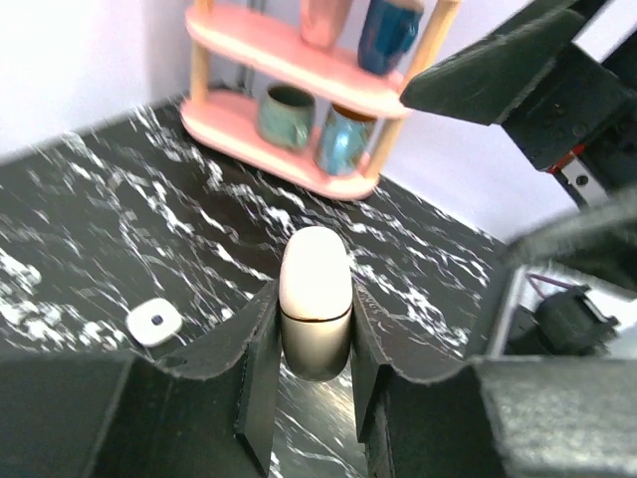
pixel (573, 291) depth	18.9 in
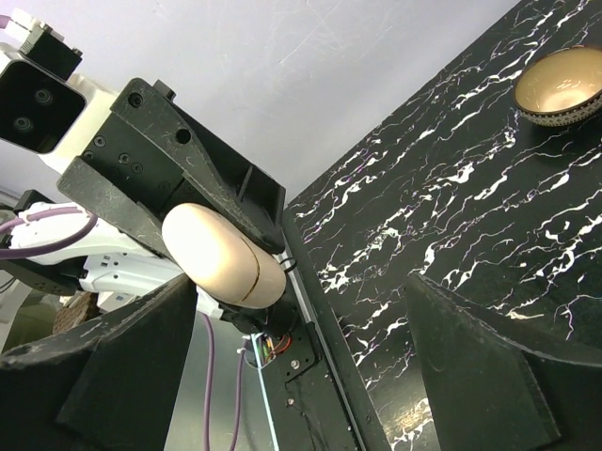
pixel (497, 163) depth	21.1 in
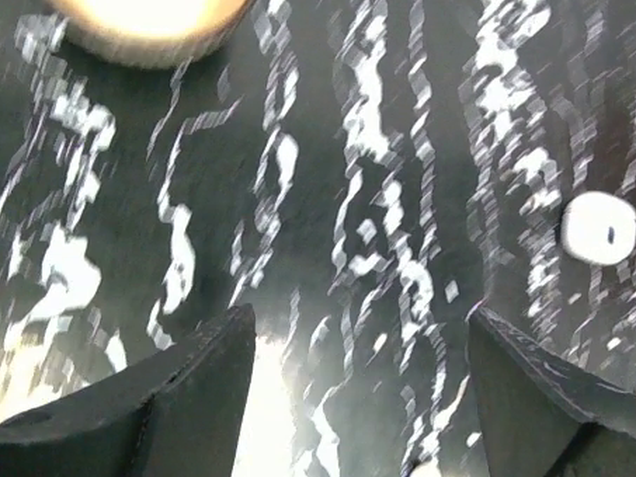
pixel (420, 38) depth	14.3 in
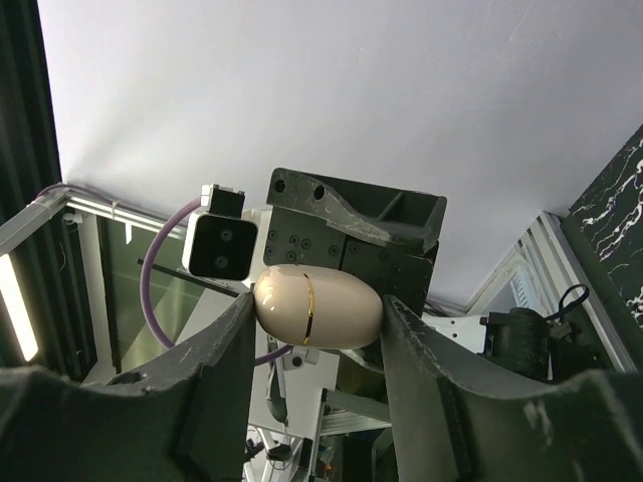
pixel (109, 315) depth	150.8 in
